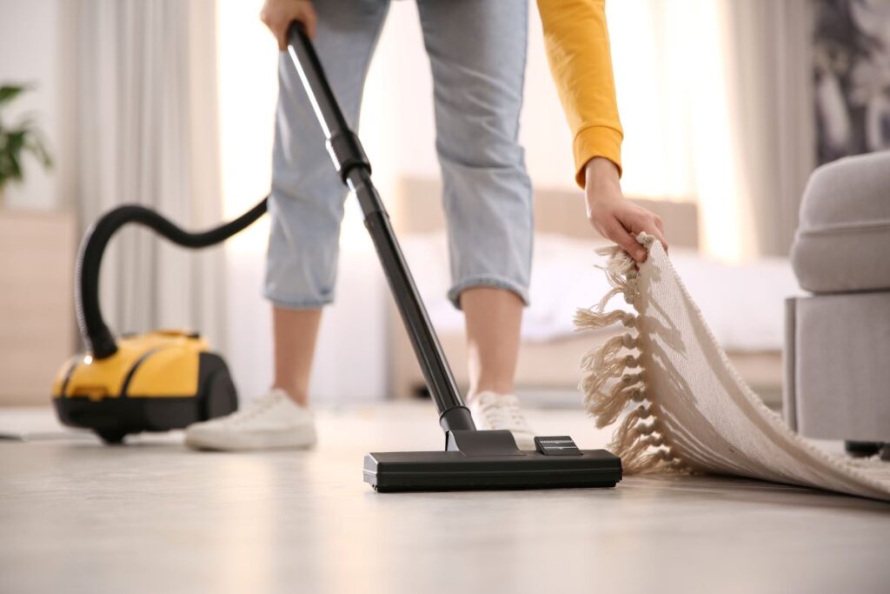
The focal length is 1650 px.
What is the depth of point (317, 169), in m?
2.702
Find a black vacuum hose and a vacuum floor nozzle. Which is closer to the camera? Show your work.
Black vacuum hose: at (97, 250), depth ≈ 293.0 cm
Vacuum floor nozzle: at (490, 467), depth ≈ 196.5 cm
Compare the depths: 196.5 < 293.0
Closer to the camera: vacuum floor nozzle
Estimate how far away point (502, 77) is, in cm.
251.4
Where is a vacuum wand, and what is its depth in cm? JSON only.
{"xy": [380, 231], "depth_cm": 217.9}
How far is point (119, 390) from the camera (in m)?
2.908
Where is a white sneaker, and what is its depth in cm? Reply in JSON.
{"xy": [256, 427], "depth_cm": 264.5}
